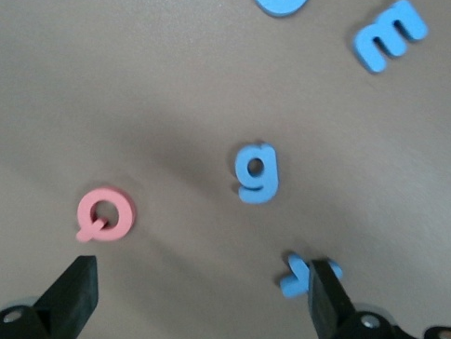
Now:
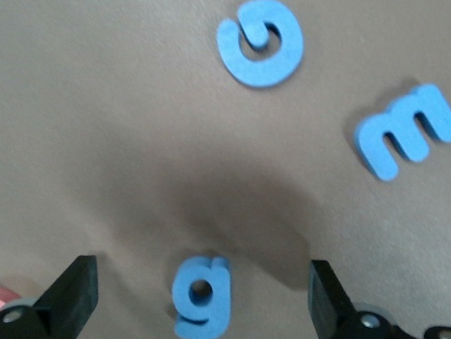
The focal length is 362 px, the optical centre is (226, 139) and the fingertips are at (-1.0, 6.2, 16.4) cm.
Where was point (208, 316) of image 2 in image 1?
[262, 184]
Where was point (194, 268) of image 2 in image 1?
[250, 150]
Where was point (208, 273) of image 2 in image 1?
[260, 152]
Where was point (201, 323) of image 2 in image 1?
[258, 189]
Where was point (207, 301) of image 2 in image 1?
[260, 172]
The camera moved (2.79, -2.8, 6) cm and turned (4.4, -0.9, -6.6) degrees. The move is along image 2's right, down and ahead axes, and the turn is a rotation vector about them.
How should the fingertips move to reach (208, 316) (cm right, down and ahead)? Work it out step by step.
Match in image 1: (262, 184)
Lens distortion: small
Corrected for the turn = (262, 184) rotated by (-4.4, 0.9, 6.6) degrees = (261, 217)
Disparity in y = 217 - 316 = -99 px
Pixels from centre = 217 - 139 = 78 px
Depth = (focal length · move down - pixels from centre · move ahead) / disparity = (362 · (-2.8) - 78 · 6) / (-99) = (-1013.6 - 468) / (-99) = -1481.6 / (-99) = 15.0 cm
Right of the camera = (x - centre x) · depth / focal length = (208 - 226) · 15.0 / 362 = -0.7 cm
Down from the camera = (y - centre y) · depth / focal length = (316 - 139) · 15.0 / 362 = 7.3 cm
From the fingertips = (right, down, depth) - fingertips = (-0.7, 7.3, 15.0) - (-1.0, 6.2, 16.4) = (0.3, 1.1, -1.4) cm
Between the fingers? yes
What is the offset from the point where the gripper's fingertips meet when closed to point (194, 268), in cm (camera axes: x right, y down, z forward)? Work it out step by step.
Match in image 1: (250, 150)
Lens distortion: small
Corrected for the turn = (250, 150) rotated by (-4.4, 0.9, 6.6) degrees = (253, 181)
Disparity in y = 181 - 268 = -87 px
Pixels from centre = 181 - 139 = 42 px
Depth = (focal length · move down - pixels from centre · move ahead) / disparity = (362 · (-2.8) - 42 · 6) / (-87) = (-1013.6 - 252) / (-87) = -1265.6 / (-87) = 14.5 cm
Right of the camera = (x - centre x) · depth / focal length = (194 - 226) · 14.5 / 362 = -1.3 cm
Down from the camera = (y - centre y) · depth / focal length = (268 - 139) · 14.5 / 362 = 5.2 cm
From the fingertips = (right, down, depth) - fingertips = (-1.3, 5.2, 14.5) - (-1.0, 6.2, 16.4) = (-0.3, -1.0, -1.9) cm
Between the fingers? maybe
